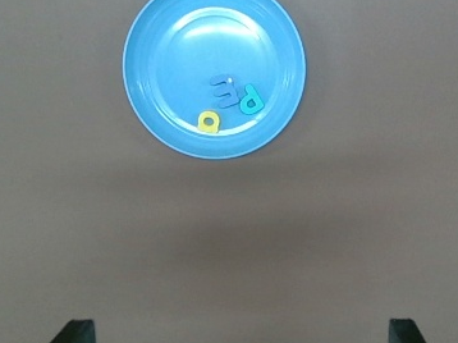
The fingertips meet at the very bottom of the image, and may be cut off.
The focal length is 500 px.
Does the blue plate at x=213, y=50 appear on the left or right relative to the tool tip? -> left
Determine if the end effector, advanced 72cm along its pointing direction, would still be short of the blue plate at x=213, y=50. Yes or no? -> no
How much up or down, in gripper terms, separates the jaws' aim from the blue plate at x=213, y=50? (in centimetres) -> 13.0 up
